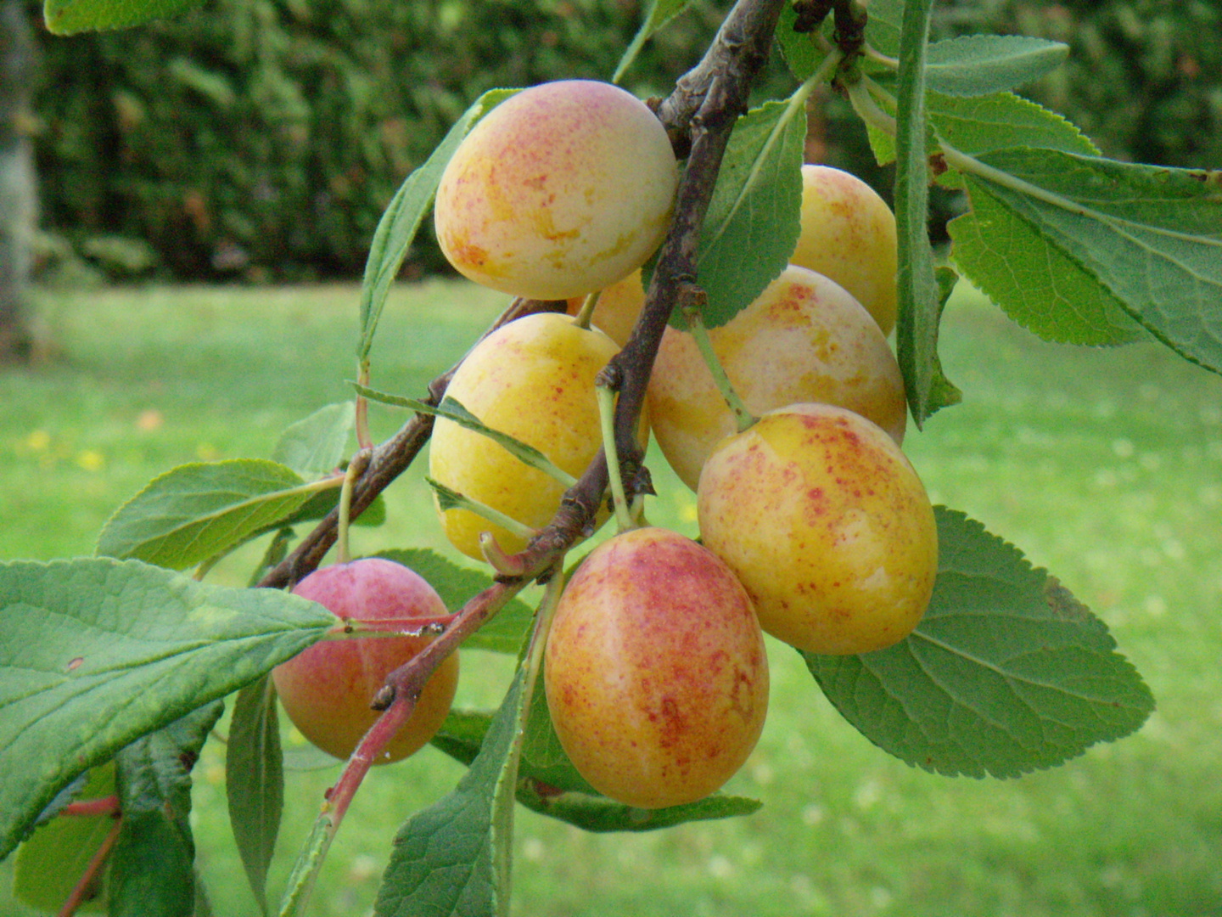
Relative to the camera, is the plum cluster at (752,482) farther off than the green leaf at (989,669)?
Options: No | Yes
No
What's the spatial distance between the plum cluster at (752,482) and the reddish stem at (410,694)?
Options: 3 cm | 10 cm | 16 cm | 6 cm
6 cm
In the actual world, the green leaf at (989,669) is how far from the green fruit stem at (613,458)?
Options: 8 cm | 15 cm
8 cm
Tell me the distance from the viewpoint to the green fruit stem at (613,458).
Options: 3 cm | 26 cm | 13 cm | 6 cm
26 cm
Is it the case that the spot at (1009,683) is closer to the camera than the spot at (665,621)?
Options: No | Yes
No
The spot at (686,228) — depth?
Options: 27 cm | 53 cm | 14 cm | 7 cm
27 cm
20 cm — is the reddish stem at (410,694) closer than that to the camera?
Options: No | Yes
No
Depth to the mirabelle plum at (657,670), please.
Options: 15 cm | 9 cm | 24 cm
24 cm
